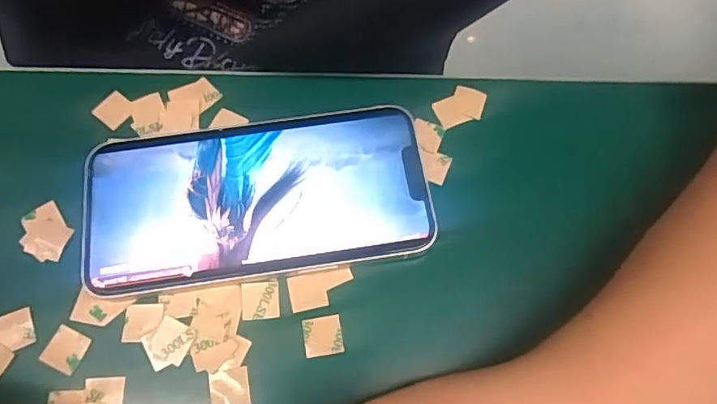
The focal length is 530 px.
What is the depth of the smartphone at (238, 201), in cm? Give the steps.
Edges: (81, 228), (426, 179)
Real size across the line of sight ≈ 15.1 cm
Apparent size = √((426 - 81)² + (228 - 179)²) = 348 px
Distance = focal length × real size / apparent size = 530 × 15.1 / 348 = 23.0 cm
